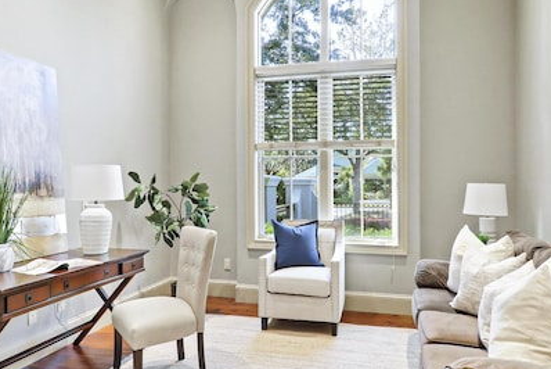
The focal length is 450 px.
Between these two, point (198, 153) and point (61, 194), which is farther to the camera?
point (198, 153)

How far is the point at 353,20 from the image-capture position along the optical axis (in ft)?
15.2

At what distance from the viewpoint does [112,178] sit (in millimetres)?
3342

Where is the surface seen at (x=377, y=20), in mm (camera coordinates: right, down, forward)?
(1017, -1630, 4560)

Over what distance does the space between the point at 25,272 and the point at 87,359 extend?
98 cm

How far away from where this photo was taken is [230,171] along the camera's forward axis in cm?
489

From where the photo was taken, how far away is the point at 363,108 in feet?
14.9

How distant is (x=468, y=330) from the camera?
7.74 feet

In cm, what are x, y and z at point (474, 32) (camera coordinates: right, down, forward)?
(185, -141, 425)

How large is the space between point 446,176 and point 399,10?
165cm

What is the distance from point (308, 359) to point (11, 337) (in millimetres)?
2014

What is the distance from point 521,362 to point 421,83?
10.9 ft

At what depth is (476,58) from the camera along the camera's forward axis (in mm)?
4235

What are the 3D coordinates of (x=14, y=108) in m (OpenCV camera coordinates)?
(-1.74, -0.50, 3.04)

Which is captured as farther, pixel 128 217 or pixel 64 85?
pixel 128 217

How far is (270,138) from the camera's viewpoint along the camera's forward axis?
4823mm

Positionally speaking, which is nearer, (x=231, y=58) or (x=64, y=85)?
(x=64, y=85)

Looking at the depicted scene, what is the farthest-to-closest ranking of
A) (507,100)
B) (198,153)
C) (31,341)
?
1. (198,153)
2. (507,100)
3. (31,341)

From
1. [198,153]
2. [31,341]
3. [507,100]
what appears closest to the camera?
[31,341]

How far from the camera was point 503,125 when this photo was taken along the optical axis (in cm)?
418

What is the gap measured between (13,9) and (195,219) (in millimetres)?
2210

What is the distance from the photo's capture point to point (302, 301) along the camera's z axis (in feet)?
12.1

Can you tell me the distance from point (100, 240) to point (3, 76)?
124 centimetres
